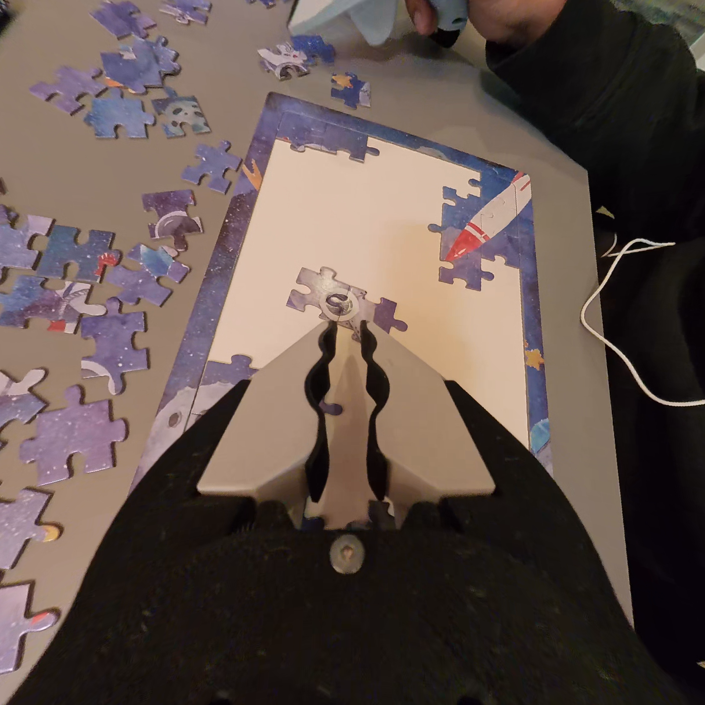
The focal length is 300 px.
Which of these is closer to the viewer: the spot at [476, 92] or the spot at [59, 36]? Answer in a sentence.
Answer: Of the spot at [476, 92] and the spot at [59, 36], the shallower in depth is the spot at [59, 36].
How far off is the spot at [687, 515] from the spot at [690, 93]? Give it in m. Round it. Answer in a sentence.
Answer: Between the spot at [690, 93] and the spot at [687, 515], the distance is 0.31 meters.
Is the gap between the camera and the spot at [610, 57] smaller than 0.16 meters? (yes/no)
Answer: No.
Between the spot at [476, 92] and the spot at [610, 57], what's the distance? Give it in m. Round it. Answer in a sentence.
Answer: The spot at [476, 92] and the spot at [610, 57] sit about 0.10 meters from each other.
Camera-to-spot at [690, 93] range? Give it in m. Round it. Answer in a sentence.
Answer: From where the picture was taken, the spot at [690, 93] is about 0.23 meters away.
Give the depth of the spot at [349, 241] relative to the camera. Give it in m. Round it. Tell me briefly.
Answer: The depth of the spot at [349, 241] is 0.19 meters.
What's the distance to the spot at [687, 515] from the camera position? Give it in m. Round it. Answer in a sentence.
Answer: The spot at [687, 515] appears at a camera distance of 0.16 meters.
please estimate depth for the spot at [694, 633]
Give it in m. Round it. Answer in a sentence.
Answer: The camera is separated from the spot at [694, 633] by 0.16 meters.
